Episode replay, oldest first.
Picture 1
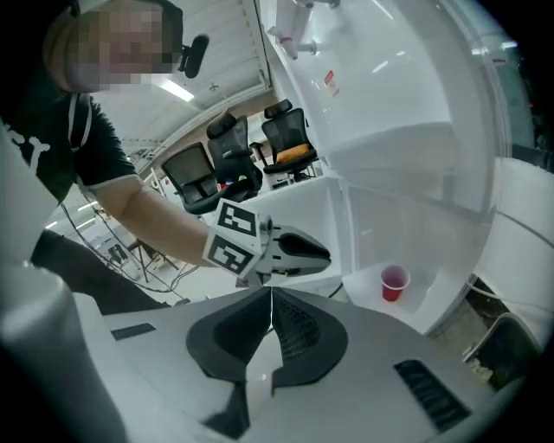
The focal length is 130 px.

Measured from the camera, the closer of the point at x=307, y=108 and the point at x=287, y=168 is the point at x=307, y=108.
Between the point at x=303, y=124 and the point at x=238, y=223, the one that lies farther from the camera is the point at x=303, y=124.
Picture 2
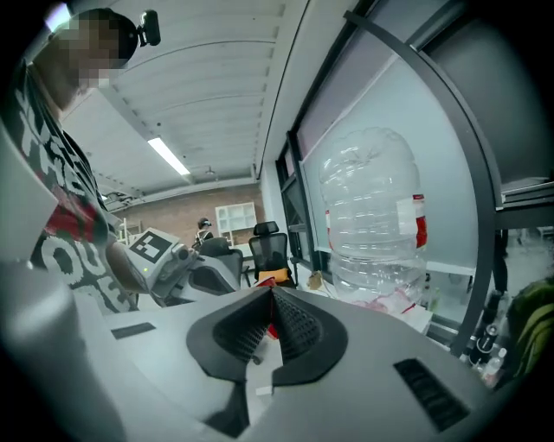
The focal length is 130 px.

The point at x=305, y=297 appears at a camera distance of 8.4 cm.
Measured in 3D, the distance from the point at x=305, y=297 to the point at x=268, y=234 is 167.1 cm.
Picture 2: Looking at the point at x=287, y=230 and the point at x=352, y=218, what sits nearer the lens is the point at x=352, y=218.
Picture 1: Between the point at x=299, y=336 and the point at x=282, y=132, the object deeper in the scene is the point at x=282, y=132.
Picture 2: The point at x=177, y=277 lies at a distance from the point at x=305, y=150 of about 191.4 cm.
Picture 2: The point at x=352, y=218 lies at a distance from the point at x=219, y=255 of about 123.1 cm.
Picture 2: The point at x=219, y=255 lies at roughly 119.5 cm from the camera.
